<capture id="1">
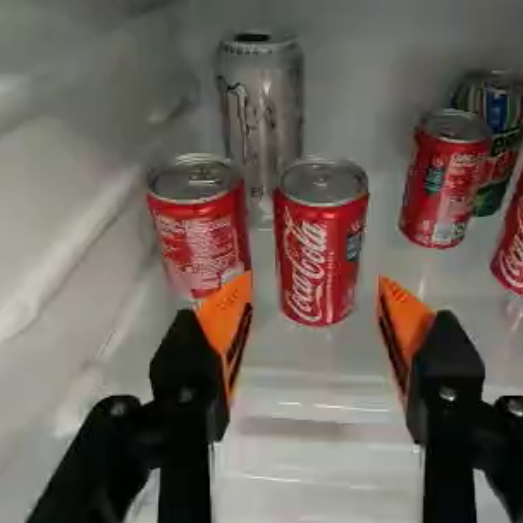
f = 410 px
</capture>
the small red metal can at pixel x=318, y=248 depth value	23.6 centimeters
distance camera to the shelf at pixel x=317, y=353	26.8 centimeters
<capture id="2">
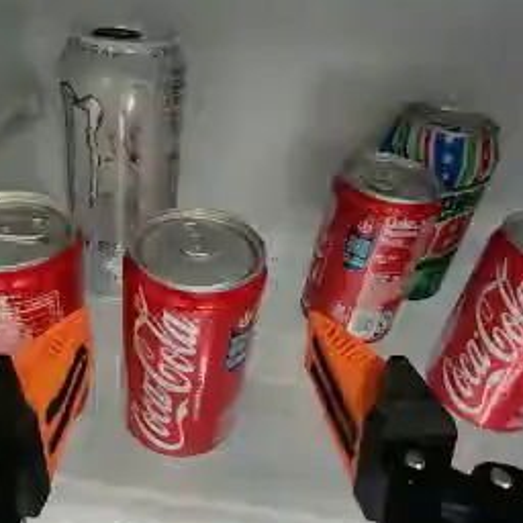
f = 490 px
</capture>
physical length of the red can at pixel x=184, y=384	10.9 centimeters
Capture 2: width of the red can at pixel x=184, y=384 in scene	5.1 centimeters
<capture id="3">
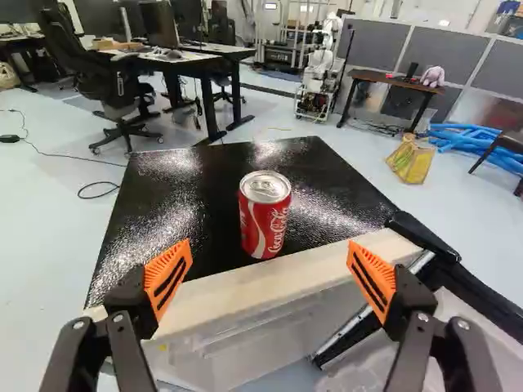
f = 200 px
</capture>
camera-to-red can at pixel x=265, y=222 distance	20.8 centimeters
